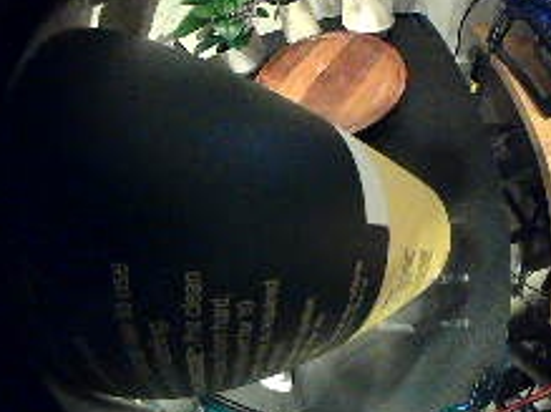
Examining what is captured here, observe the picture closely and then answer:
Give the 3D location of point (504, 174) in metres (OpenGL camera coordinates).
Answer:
(0.611, 0.084, -0.252)

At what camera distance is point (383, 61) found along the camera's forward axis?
0.714 ft

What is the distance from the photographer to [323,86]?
25.8 cm

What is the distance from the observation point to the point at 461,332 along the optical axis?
133 mm

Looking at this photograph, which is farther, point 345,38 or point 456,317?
point 345,38

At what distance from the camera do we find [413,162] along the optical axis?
0.205 m

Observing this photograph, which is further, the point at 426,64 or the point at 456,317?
the point at 426,64

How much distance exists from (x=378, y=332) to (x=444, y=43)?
561 mm

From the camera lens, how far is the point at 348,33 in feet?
0.835

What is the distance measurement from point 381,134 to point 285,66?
227 millimetres

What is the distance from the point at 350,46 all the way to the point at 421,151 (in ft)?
0.781

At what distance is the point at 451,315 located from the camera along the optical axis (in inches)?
5.77

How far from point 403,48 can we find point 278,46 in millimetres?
307

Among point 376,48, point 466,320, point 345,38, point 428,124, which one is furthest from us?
point 345,38

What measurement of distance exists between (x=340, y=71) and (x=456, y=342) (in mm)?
448

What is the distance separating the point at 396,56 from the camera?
0.203 meters

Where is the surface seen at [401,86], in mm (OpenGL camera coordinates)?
(164, 171, -191)

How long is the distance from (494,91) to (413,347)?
90.0 centimetres

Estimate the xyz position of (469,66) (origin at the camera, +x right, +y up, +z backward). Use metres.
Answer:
(0.637, 0.516, -0.309)

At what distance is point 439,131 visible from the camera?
0.625 ft

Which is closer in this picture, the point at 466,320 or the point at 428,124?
the point at 466,320

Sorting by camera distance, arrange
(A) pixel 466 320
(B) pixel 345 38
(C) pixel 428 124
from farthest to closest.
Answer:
(B) pixel 345 38, (C) pixel 428 124, (A) pixel 466 320

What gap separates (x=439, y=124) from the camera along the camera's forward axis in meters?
0.191
